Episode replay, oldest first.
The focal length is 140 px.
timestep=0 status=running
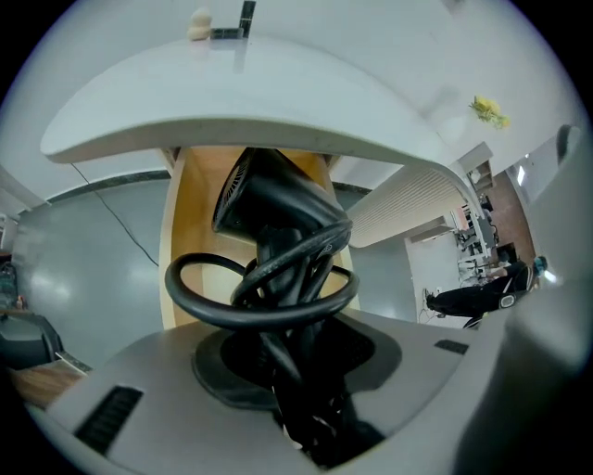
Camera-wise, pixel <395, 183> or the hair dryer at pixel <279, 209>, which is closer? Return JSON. {"result": "hair dryer at pixel <279, 209>"}
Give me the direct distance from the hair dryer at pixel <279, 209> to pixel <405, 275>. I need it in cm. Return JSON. {"result_cm": 137.2}
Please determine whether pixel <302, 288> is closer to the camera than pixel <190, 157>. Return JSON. {"result": true}
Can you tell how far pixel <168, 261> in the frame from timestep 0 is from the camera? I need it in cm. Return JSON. {"result_cm": 10.9}
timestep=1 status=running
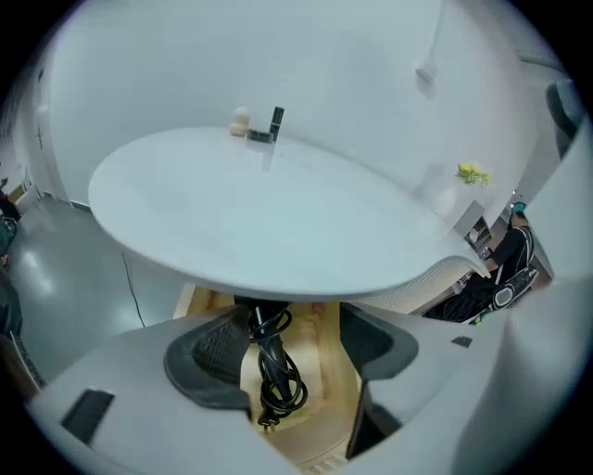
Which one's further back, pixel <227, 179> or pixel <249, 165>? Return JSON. {"result": "pixel <249, 165>"}
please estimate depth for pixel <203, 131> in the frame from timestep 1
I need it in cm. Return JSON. {"result_cm": 22.0}
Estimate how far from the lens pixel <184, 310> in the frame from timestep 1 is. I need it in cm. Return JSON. {"result_cm": 11.5}
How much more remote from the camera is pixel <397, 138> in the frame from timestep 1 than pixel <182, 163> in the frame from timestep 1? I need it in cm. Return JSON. {"result_cm": 37.1}
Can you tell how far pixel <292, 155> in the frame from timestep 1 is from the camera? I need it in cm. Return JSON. {"result_cm": 21.5}
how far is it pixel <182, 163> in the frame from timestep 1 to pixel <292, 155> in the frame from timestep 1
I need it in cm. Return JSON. {"result_cm": 16.9}
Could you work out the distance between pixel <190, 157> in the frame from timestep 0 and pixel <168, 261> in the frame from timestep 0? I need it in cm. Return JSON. {"result_cm": 16.6}
